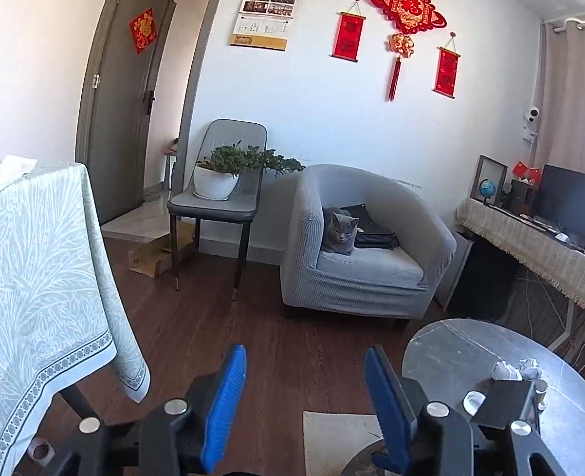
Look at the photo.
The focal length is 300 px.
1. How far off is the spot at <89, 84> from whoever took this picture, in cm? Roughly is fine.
150 cm.
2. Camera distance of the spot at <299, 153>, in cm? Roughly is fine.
166 cm.
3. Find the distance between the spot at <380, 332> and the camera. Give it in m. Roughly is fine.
1.34 m.
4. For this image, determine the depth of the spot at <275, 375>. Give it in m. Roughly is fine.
0.98 m.
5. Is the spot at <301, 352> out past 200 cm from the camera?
Nope.
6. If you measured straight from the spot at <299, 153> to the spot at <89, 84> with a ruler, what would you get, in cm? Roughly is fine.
156 cm.
